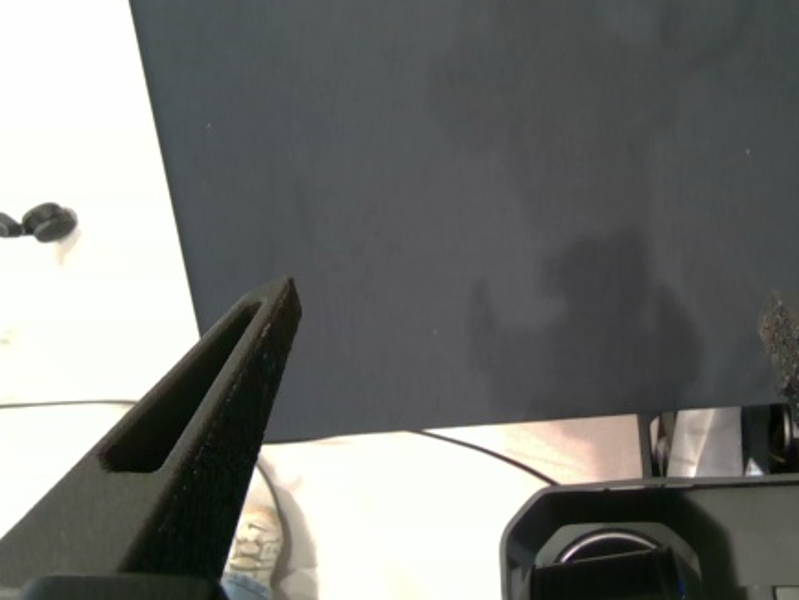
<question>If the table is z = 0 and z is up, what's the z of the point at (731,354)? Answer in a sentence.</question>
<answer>Relative to the table, the height of the point at (731,354) is 0.0 in.</answer>
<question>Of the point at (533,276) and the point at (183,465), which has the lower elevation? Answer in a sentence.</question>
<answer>The one that's lower is the point at (533,276).</answer>
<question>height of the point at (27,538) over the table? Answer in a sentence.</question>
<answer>Relative to the table, the height of the point at (27,538) is 11.8 in.</answer>
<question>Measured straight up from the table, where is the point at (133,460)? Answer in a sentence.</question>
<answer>The point at (133,460) is 11.3 in above the table.</answer>
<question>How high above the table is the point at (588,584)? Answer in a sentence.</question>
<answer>The point at (588,584) is 4.8 in above the table.</answer>
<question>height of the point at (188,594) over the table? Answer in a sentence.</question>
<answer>The point at (188,594) is 11.9 in above the table.</answer>
